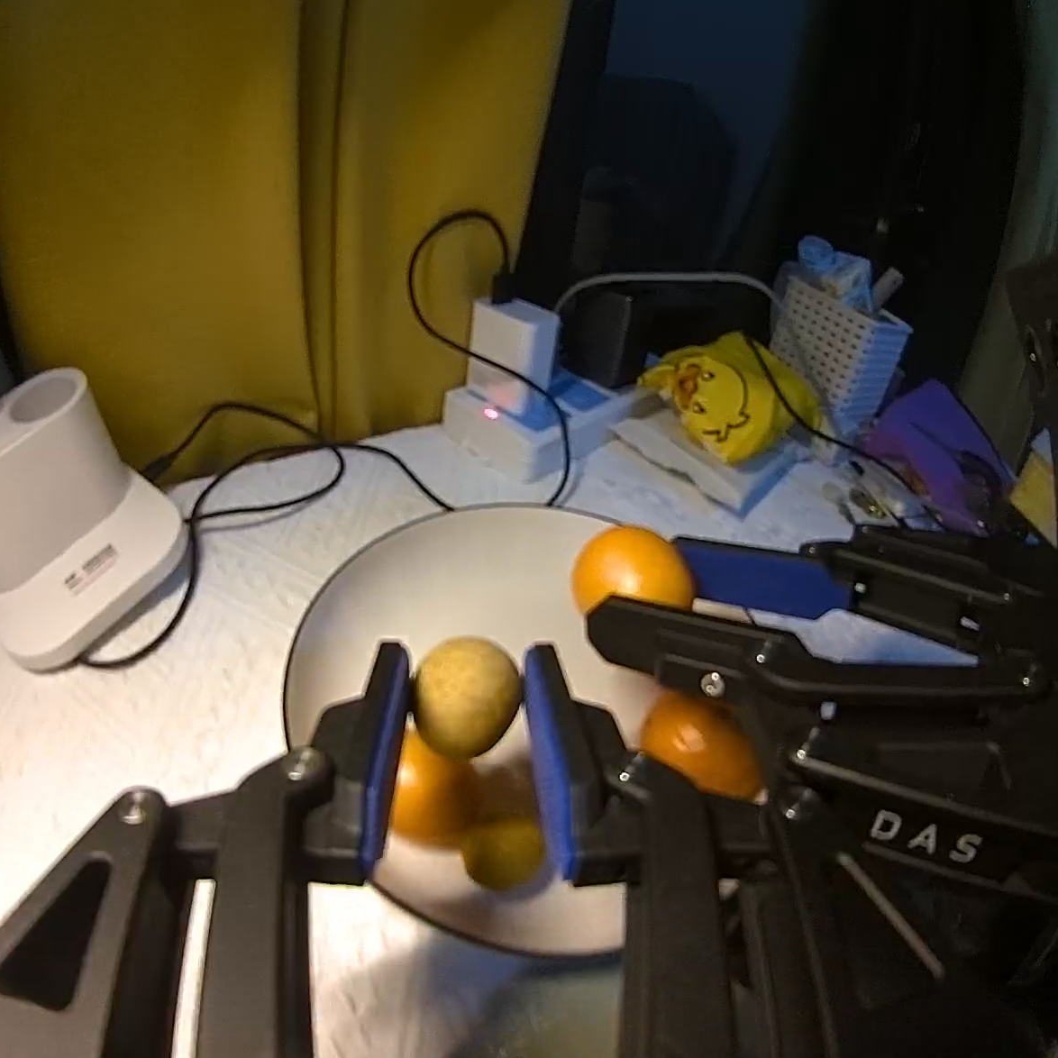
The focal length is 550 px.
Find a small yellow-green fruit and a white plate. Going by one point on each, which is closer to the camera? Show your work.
Small yellow-green fruit: at (468, 697), depth ≈ 11.1 cm
White plate: at (432, 556), depth ≈ 22.2 cm
Compare the depths: 11.1 < 22.2
Closer to the camera: small yellow-green fruit
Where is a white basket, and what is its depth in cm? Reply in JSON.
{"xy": [837, 340], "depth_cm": 34.9}
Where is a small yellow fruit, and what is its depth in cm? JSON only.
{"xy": [504, 853], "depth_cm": 12.9}
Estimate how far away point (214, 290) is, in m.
0.216
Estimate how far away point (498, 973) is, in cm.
12.1
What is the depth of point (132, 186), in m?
0.161
